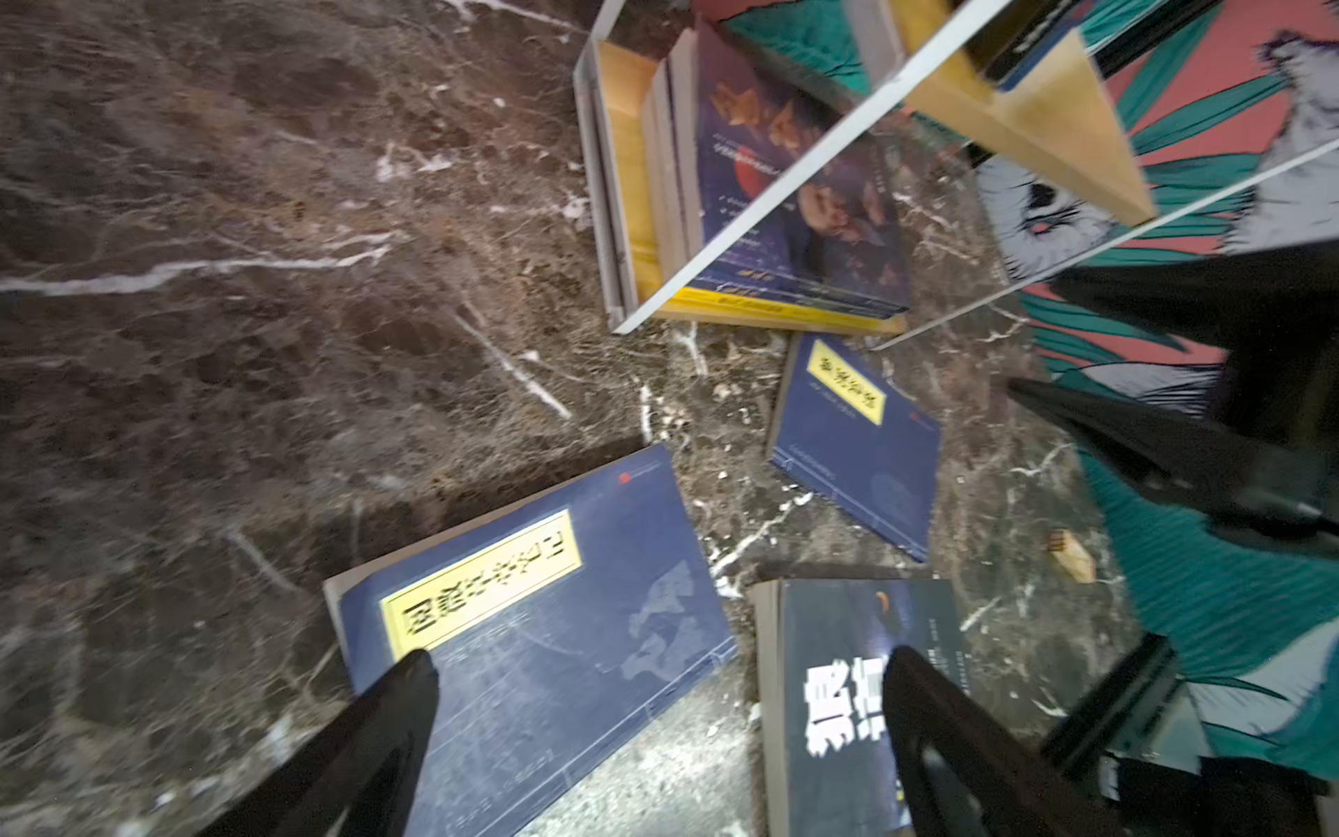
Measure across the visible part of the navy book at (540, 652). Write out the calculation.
True span ~ 13.1 cm
Opposite edges: (485, 516), (589, 770)
Span in the image = sqrt((589 - 485)**2 + (770 - 516)**2) = 274 px
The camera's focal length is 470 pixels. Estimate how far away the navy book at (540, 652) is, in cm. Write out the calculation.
Depth = focal length * true span / span in the image = 470 * 13.1 / 274 = 22.5 cm
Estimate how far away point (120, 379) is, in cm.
19.2
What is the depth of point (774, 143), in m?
0.329
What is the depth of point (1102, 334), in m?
0.681
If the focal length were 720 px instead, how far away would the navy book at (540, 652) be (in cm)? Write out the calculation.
Depth = focal length * true span / span in the image = 720 * 13.1 / 274 = 34.4 cm
